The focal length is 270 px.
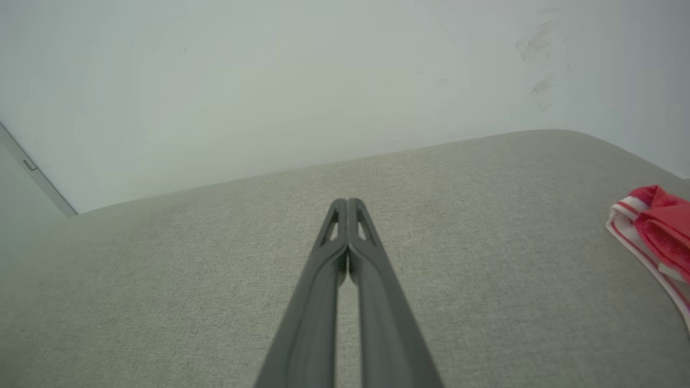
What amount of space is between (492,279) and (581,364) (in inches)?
2.82

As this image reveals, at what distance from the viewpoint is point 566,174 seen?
0.999ft

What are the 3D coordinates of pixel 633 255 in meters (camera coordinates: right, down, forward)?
(0.235, 0.052, 0.200)

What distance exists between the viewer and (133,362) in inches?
8.28

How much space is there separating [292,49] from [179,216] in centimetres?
40.0

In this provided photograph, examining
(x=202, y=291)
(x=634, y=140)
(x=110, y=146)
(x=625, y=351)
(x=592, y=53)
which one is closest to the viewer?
(x=625, y=351)

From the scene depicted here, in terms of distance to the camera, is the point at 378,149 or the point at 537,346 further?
the point at 378,149

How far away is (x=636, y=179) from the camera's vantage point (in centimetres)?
27.8

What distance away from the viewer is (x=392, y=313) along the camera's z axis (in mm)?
62

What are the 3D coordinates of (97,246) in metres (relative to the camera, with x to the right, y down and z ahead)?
(-0.377, 0.084, 0.390)

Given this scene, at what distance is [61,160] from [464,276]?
111.5 centimetres

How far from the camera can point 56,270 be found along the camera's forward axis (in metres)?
0.35

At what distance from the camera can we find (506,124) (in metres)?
0.60

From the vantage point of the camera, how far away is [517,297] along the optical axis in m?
0.19

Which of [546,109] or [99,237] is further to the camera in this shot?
[546,109]

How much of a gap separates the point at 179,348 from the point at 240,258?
0.319 ft

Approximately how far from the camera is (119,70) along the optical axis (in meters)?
0.61

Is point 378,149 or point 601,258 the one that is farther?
point 378,149

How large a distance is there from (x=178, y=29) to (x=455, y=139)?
2.182 feet

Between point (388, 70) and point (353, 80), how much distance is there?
78 mm

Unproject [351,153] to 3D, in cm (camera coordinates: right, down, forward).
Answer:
(2.0, -9.6, 65.9)

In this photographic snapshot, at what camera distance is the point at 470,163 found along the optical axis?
369mm

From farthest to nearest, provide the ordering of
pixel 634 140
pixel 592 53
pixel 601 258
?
pixel 634 140
pixel 592 53
pixel 601 258
